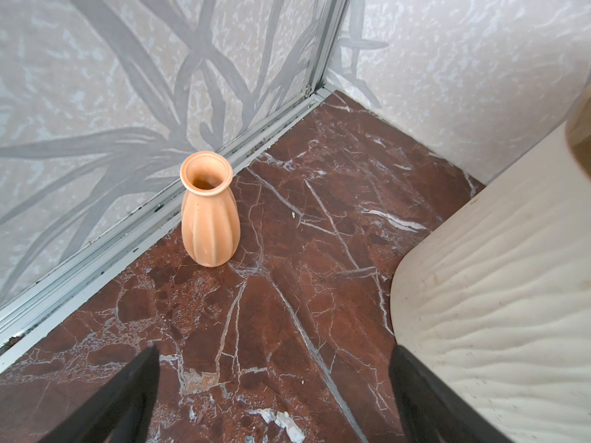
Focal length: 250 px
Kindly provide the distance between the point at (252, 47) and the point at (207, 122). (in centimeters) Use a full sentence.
In the real scene, the point at (252, 47) and the point at (207, 122) are separated by 12 centimetres, point to point.
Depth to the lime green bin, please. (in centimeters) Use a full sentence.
I don't see any lime green bin in this image.
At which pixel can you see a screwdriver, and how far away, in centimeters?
I can't find the screwdriver in this picture.
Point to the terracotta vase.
(209, 214)
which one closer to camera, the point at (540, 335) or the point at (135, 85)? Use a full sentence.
Comparing the point at (540, 335) and the point at (135, 85), the smaller distance from the camera belongs to the point at (540, 335).
